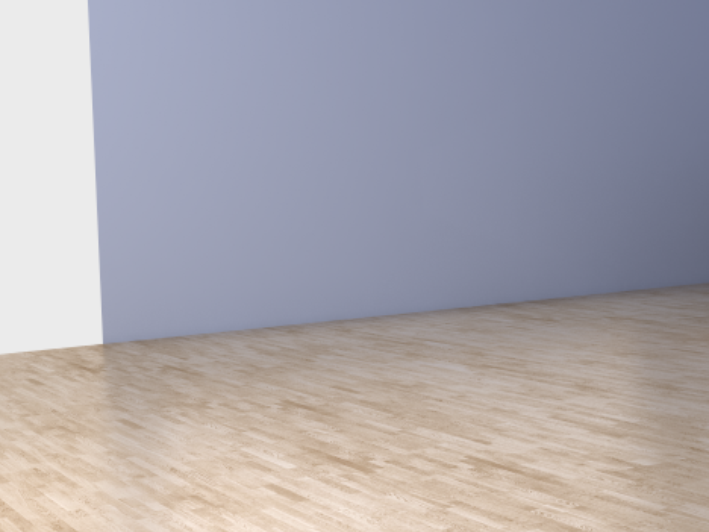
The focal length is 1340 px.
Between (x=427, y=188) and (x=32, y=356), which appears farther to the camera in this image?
(x=427, y=188)

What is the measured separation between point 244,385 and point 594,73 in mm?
3466

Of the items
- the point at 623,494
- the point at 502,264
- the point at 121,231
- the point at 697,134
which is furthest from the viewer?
the point at 697,134

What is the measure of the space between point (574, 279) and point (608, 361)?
2472 millimetres

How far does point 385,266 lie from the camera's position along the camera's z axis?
6.74m

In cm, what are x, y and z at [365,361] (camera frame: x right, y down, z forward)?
(4, 36, 513)

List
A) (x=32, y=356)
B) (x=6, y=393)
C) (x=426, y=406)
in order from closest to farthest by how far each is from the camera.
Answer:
1. (x=426, y=406)
2. (x=6, y=393)
3. (x=32, y=356)

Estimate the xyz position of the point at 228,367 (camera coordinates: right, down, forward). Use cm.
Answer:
(-48, 38, 513)

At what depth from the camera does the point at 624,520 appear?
8.89ft

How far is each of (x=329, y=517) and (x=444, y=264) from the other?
4.13 meters

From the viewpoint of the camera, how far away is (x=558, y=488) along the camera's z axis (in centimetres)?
299

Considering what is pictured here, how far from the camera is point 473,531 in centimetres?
268

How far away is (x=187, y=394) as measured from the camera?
452 centimetres

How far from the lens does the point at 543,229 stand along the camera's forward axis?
23.6 ft

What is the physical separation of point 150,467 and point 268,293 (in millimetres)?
3063

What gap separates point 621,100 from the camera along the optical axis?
7403 millimetres

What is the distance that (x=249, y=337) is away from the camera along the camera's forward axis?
239 inches

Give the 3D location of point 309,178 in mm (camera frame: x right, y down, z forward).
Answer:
(-217, -428, 6517)

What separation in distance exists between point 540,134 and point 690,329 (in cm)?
183

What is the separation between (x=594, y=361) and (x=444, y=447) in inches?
60.2

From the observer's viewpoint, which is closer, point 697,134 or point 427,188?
point 427,188

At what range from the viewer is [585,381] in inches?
175

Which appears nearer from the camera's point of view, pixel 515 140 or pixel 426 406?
pixel 426 406
